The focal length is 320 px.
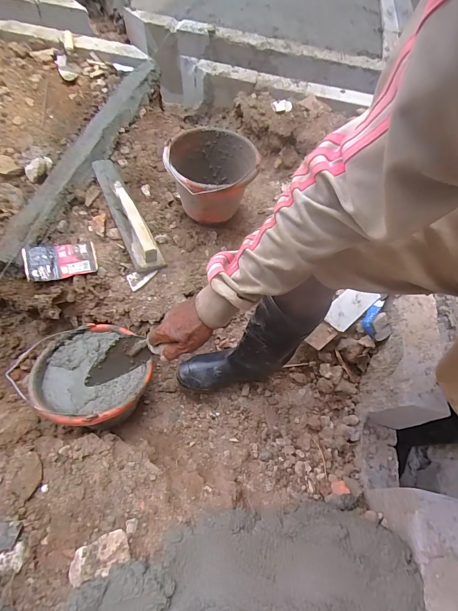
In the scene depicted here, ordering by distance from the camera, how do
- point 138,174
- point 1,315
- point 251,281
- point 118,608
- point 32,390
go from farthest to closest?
point 138,174 → point 1,315 → point 32,390 → point 118,608 → point 251,281

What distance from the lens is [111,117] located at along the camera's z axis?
1079mm

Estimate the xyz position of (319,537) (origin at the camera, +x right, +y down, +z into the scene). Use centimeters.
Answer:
(15.6, 40.1, 55.8)

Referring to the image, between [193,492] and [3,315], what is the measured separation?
0.663m

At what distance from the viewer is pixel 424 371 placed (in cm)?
72.5

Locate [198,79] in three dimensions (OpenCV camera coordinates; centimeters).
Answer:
(-12.9, -96.2, 138.2)

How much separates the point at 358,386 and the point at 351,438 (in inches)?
5.46

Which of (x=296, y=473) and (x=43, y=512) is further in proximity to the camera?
(x=296, y=473)

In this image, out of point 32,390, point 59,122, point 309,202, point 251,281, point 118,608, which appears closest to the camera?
point 309,202

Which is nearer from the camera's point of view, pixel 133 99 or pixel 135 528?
pixel 135 528

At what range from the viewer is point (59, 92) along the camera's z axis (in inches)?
46.78

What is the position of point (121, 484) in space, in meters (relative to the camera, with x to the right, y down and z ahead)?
(-0.205, 0.341, 0.616)

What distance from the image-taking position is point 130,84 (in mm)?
1199

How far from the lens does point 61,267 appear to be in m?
0.817

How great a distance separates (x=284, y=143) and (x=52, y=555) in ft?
4.479

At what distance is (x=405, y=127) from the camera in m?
0.218

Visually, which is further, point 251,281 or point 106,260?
point 106,260

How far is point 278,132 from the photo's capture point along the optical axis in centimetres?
121.9

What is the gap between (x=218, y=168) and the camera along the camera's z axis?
94.1 centimetres

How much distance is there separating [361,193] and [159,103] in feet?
4.045

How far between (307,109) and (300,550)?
4.641ft

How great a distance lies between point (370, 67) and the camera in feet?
4.913

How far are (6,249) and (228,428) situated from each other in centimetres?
71.0
